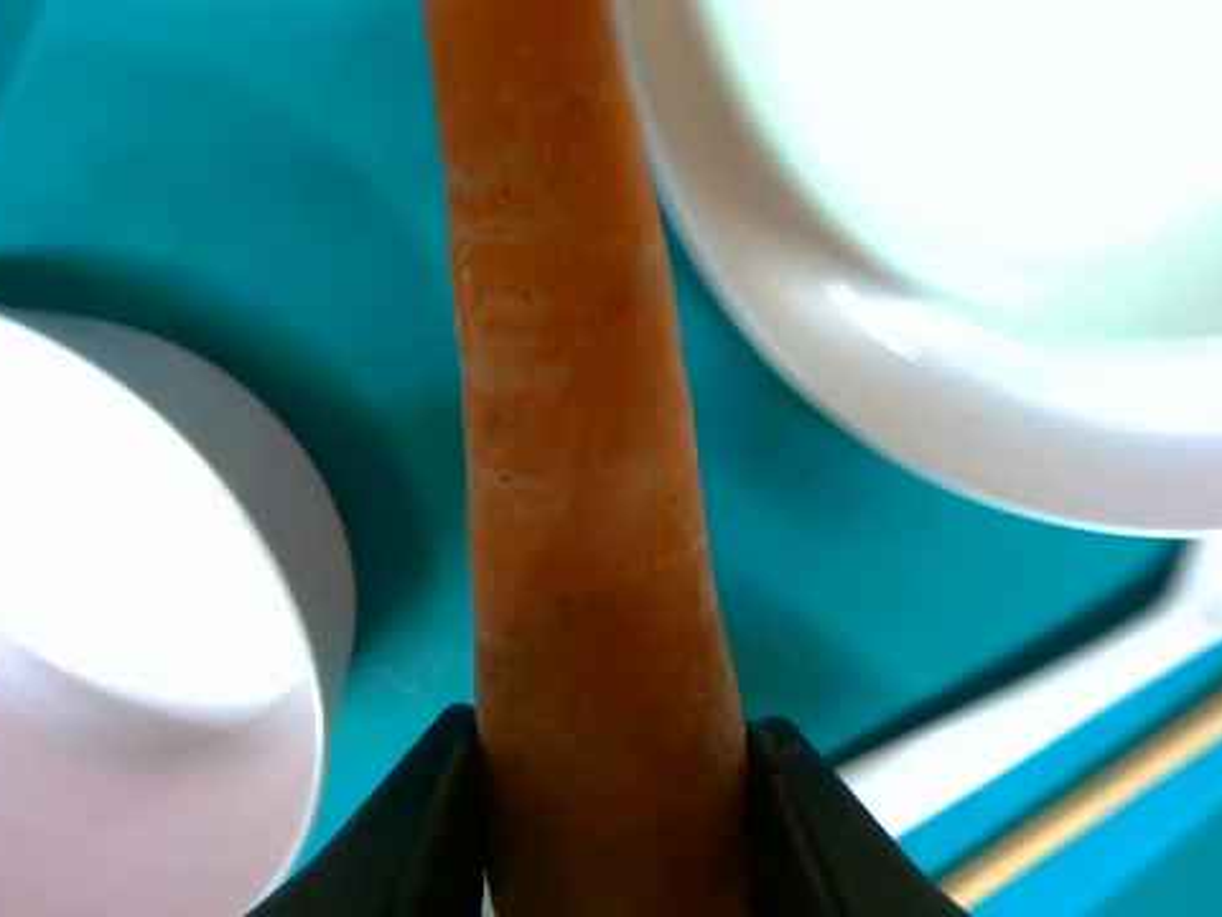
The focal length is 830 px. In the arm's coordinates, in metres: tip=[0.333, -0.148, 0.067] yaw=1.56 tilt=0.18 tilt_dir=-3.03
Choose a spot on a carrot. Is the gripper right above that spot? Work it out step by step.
Carrot: at (612, 729)
Going straight down, the gripper lands at: (610, 753)
Gap right in the picture: about 0.001 m
Gap up in the picture: about 0.012 m
Picture right, in the arm's axes = (cos(yaw), sin(yaw)) = (cos(1.56), sin(1.56)) = (0.011, 1.000)
Picture up, in the arm's axes = (-sin(yaw), cos(yaw)) = (-1.000, 0.011)
Move = gap right * picture right + gap up * picture up = 0.001 * (0.011, 1.000) + 0.012 * (-1.000, 0.011) = (-0.012, 0.001) m
Target = tip + move = (0.333, -0.148) + (-0.012, 0.001) = (0.321, -0.147) m
Length of the move = sqrt((-0.012)^2 + 0.001^2) = 0.012 m
Lined up (within 0.02 m)? 0.012 < 0.02, so yes
